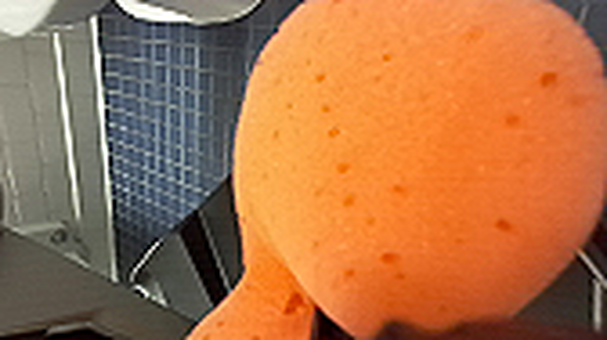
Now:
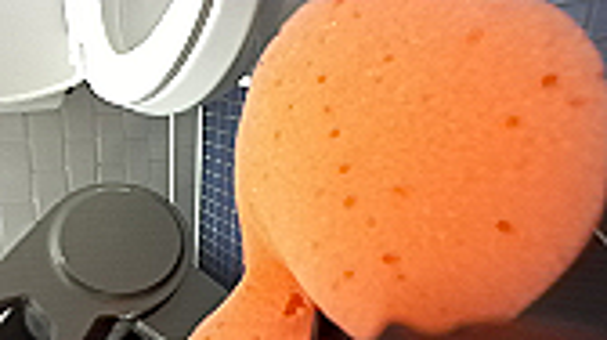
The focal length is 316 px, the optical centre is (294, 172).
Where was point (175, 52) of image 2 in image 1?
out of view
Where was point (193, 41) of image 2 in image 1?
out of view
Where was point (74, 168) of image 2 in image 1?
out of view
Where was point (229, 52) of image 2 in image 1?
out of view
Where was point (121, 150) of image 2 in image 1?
out of view
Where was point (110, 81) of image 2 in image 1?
out of view
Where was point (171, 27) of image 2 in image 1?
out of view
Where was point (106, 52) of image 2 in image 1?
out of view
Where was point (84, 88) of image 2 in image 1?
out of view
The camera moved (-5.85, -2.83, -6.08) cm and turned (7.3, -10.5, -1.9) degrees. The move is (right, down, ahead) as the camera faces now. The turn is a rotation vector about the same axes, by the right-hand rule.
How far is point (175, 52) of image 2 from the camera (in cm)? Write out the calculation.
Same point in image 1: out of view, so can't triangulate
Depth ≈ 38.2 cm
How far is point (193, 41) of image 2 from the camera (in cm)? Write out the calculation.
Same point in image 1: out of view, so can't triangulate
Depth ≈ 36.9 cm
